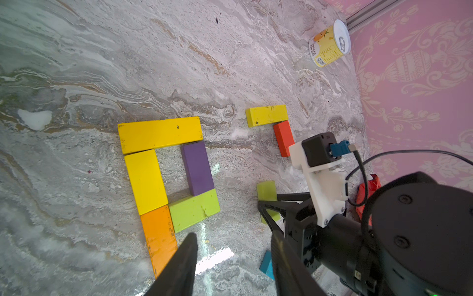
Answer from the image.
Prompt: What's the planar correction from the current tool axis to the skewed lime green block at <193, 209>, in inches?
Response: 2.0 in left / 2.7 in down

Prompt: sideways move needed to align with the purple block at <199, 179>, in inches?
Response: 1.7 in left

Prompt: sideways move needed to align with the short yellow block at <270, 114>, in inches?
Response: 2.5 in right

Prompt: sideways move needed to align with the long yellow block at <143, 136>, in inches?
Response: 3.9 in left

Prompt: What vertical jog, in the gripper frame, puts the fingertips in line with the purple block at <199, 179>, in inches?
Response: 1.7 in down

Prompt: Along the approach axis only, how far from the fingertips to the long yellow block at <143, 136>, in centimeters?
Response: 10.4 cm

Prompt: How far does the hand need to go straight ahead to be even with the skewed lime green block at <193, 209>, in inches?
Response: 3.4 in

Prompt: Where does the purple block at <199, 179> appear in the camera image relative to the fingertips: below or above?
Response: above

